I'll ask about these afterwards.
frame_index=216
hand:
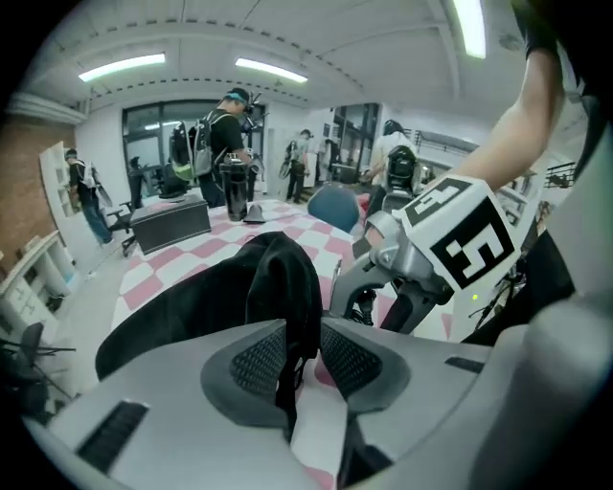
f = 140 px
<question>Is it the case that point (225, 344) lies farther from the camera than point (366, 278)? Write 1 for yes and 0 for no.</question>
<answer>0</answer>
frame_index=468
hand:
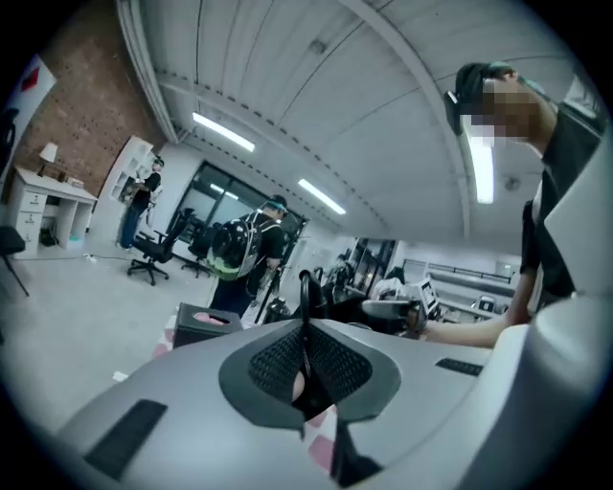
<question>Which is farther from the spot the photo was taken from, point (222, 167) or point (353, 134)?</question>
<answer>point (222, 167)</answer>
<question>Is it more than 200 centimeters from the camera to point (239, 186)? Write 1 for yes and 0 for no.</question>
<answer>1</answer>
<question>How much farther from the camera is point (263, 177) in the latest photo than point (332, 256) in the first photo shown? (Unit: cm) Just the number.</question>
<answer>339.6</answer>
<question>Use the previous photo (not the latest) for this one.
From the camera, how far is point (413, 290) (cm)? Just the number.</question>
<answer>11.8</answer>
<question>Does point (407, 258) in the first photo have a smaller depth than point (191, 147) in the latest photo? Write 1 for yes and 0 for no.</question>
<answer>1</answer>
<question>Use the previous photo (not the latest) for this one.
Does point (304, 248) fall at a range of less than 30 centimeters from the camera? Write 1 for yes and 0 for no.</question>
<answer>0</answer>
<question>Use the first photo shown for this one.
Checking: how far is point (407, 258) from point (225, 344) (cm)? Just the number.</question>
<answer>13.4</answer>
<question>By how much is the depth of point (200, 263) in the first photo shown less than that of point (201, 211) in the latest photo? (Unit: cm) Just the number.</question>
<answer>301.2</answer>
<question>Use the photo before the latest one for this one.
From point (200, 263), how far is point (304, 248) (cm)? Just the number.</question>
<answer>24.2</answer>
